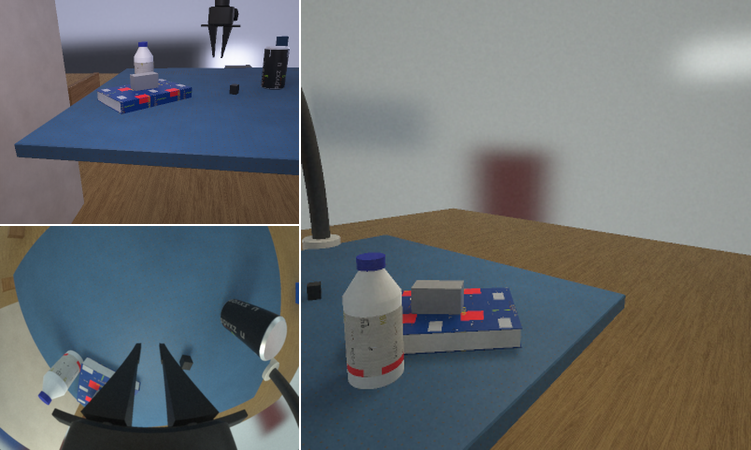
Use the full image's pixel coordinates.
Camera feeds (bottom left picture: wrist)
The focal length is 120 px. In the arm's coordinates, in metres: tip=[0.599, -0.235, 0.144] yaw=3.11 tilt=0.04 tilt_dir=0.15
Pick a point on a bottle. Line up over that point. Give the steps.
Bottle: at (61, 377)
Spot straight below the gripper: (151, 321)
Offset right in the picture ≈ -0.184 m
Offset up in the picture ≈ -0.089 m
Picture right, in the arm's axes = (cos(yaw), sin(yaw)) = (cos(3.11), sin(3.11)) = (-1.000, 0.032)
Picture up, in the arm's axes = (-sin(yaw), cos(yaw)) = (-0.032, -1.000)
Move = offset right × picture right + offset up × picture up = -0.184 × (-1.000, 0.032) + (-0.089) × (-0.032, -1.000) = (0.187, 0.083) m
Goal = tip + move = (0.599, -0.235) + (0.187, 0.083) = (0.786, -0.152) m
Length of the move = √(0.187² + 0.083²) = 0.205 m
Already lined up (within 0.02 m)? 0.205 ≥ 0.02, so no
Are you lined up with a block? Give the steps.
Block: at (186, 362)
Spot straight below the gripper: (151, 321)
Offset right in the picture ≈ 0.069 m
Offset up in the picture ≈ -0.074 m
Picture right, in the arm's axes = (cos(yaw), sin(yaw)) = (cos(3.11), sin(3.11)) = (-1.000, 0.032)
Picture up, in the arm's axes = (-sin(yaw), cos(yaw)) = (-0.032, -1.000)
Move = offset right × picture right + offset up × picture up = 0.069 × (-1.000, 0.032) + (-0.074) × (-0.032, -1.000) = (-0.067, 0.076) m
Goal = tip + move = (0.599, -0.235) + (-0.067, 0.076) = (0.532, -0.159) m
Length of the move = √((-0.067)² + 0.076²) = 0.101 m
Lined up (within 0.02 m)? 0.101 ≥ 0.02, so no
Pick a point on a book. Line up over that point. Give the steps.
Book: at (94, 380)
Spot straight below the gripper: (151, 321)
Offset right in the picture ≈ -0.141 m
Offset up in the picture ≈ -0.142 m
Picture right, in the arm's axes = (cos(yaw), sin(yaw)) = (cos(3.11), sin(3.11)) = (-1.000, 0.032)
Picture up, in the arm's axes = (-sin(yaw), cos(yaw)) = (-0.032, -1.000)
Move = offset right × picture right + offset up × picture up = -0.141 × (-1.000, 0.032) + (-0.142) × (-0.032, -1.000) = (0.146, 0.137) m
Goal = tip + move = (0.599, -0.235) + (0.146, 0.137) = (0.745, -0.098) m
Length of the move = √(0.146² + 0.137²) = 0.200 m
Already lined up (within 0.02 m)? 0.200 ≥ 0.02, so no
